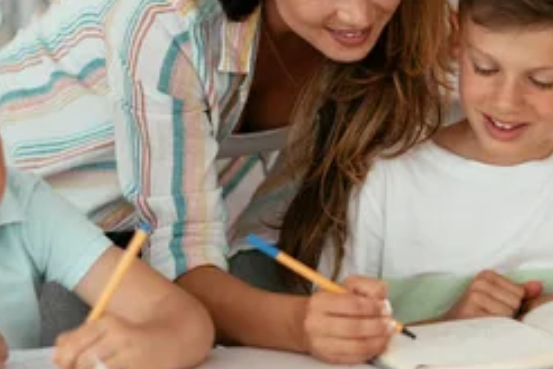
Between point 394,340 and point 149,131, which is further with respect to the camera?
point 149,131

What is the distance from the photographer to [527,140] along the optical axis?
6.19 feet

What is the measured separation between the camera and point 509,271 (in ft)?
6.09

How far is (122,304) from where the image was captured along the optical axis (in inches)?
61.3

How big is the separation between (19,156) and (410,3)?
0.49 meters

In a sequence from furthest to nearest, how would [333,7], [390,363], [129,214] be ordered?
1. [129,214]
2. [333,7]
3. [390,363]

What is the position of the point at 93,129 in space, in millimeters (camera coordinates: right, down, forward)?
(-198, -60, 1970)

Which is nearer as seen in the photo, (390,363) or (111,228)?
(390,363)

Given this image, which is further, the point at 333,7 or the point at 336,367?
the point at 333,7

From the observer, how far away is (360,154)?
1895 mm

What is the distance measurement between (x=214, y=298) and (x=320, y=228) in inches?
9.6

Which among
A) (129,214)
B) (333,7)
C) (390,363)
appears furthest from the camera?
(129,214)

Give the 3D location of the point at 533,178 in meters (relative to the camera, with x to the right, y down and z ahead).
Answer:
(0.27, -0.01, 1.89)

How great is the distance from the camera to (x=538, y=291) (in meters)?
1.67

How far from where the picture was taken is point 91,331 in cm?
135

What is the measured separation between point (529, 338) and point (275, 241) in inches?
23.4

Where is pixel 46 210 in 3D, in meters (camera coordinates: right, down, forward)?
(-0.20, 0.02, 1.62)

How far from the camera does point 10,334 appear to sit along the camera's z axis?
1.64 meters

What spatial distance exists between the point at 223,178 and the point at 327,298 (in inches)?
24.0

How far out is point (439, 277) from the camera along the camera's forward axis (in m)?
1.86

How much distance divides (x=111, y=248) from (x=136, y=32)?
9.9 inches

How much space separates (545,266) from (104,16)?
53cm

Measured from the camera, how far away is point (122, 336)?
134 cm
